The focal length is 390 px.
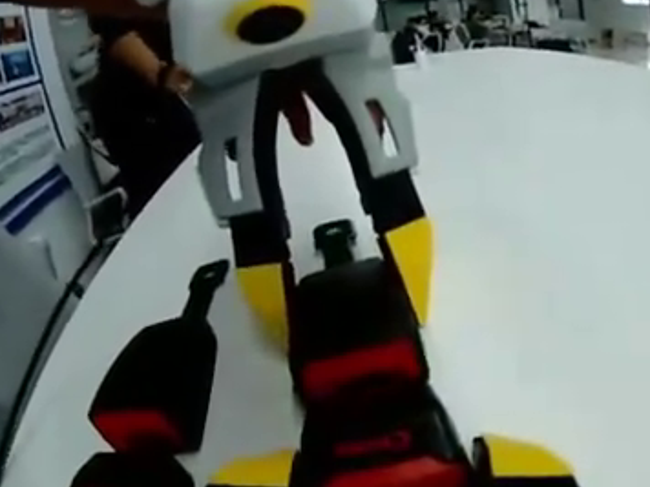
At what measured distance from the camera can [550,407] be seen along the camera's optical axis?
0.377ft

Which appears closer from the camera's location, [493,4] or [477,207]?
[477,207]

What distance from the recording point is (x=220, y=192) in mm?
158

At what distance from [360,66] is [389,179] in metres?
0.050

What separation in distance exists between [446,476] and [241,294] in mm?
176

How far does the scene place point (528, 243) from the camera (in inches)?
8.01

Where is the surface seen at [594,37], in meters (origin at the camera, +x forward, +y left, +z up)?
(4.074, -3.791, 3.216)

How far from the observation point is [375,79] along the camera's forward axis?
0.150 m

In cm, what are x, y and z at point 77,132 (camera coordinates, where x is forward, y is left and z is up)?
(185.4, 145.9, 67.1)

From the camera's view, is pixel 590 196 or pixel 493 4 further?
pixel 493 4

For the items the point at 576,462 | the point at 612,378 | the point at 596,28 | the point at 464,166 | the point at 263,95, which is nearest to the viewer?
the point at 576,462

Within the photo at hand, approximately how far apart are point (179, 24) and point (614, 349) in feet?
0.667

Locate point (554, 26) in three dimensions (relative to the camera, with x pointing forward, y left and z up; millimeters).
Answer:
(4350, -3237, 3378)

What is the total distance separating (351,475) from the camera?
9.1 centimetres

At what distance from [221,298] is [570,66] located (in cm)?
97.8

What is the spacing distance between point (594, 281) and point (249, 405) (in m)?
0.179

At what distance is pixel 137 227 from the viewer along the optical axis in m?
0.428

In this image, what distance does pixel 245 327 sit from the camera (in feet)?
0.682

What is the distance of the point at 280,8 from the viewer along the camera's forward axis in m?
0.099

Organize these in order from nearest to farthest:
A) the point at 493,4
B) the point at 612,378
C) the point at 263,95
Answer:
the point at 612,378, the point at 263,95, the point at 493,4

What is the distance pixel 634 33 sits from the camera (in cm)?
365.6

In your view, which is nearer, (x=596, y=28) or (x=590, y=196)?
(x=590, y=196)

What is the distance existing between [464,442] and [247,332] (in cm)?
12.8
